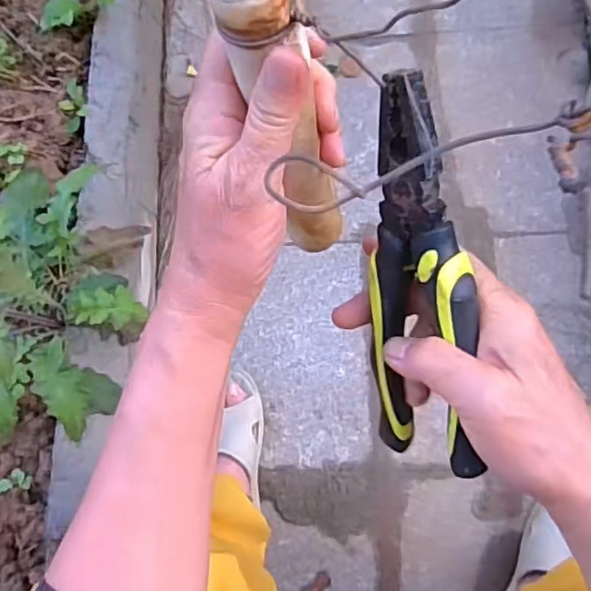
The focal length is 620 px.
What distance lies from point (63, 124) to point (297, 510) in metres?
0.577

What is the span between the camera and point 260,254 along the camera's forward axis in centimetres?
26.5

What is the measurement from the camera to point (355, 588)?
77.4 cm

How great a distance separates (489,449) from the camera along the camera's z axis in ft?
0.871

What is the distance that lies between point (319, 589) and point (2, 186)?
2.093 feet

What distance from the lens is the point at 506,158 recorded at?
836mm

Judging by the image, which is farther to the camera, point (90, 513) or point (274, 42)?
point (90, 513)

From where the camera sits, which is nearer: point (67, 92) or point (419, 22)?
point (67, 92)

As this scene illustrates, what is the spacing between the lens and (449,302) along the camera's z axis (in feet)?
0.893

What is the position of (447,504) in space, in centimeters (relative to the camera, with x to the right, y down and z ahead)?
(18.9, 26.1, 77.3)

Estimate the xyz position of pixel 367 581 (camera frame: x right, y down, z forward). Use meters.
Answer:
(0.089, 0.356, 0.772)

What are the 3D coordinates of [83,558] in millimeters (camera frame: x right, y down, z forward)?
(-92, 114, 270)

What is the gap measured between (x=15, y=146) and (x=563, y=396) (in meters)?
0.726

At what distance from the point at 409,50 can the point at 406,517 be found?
2.085 ft

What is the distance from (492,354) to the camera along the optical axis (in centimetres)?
27.4

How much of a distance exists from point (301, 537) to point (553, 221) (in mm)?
527

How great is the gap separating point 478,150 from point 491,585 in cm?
55.6

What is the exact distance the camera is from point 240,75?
9.83 inches

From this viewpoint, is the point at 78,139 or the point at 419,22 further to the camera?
the point at 419,22

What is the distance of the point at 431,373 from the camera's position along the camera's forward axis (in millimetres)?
274

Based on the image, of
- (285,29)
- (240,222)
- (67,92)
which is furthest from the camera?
(67,92)

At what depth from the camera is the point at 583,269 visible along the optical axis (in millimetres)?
806

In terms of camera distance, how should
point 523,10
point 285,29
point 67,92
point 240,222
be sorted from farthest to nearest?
point 523,10 > point 67,92 > point 240,222 > point 285,29
